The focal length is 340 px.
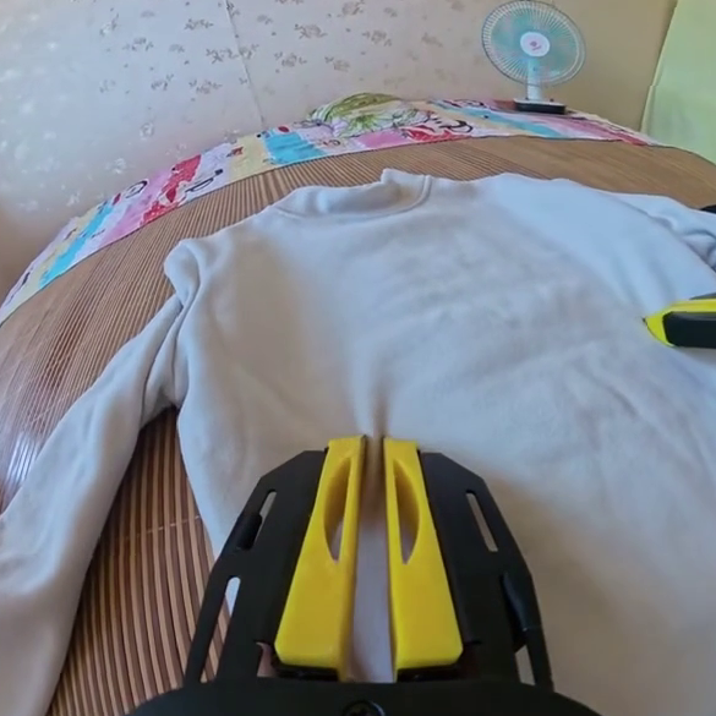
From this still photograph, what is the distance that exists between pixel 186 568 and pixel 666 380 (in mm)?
396

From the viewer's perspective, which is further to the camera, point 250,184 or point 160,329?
point 250,184

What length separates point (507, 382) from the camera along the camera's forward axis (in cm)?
24.0

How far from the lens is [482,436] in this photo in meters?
0.21

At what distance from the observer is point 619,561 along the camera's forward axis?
0.14 metres

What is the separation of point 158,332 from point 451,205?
1.414ft

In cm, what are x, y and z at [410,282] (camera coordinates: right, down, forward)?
(5.2, -7.8, 34.8)

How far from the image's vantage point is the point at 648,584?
121 mm

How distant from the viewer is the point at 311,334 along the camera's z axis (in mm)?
306

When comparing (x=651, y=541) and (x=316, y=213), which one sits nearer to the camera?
(x=651, y=541)

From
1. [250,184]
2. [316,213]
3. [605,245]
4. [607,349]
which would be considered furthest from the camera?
[250,184]

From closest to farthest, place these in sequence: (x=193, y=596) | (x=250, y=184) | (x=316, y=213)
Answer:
1. (x=193, y=596)
2. (x=316, y=213)
3. (x=250, y=184)

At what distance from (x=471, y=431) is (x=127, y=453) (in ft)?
0.89

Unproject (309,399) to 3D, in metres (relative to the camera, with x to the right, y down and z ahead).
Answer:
(-0.036, 0.030, 0.253)

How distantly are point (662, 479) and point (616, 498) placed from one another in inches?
1.79

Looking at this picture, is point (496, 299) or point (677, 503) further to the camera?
point (496, 299)

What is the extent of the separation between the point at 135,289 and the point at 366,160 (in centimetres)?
61.8

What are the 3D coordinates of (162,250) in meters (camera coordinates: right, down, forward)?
(-0.393, -0.238, 0.643)

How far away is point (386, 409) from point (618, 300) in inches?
10.91

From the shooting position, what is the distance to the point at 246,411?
0.784 ft

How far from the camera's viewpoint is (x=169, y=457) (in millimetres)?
248

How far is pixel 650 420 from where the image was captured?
19.8cm

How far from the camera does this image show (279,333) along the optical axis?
0.31 m
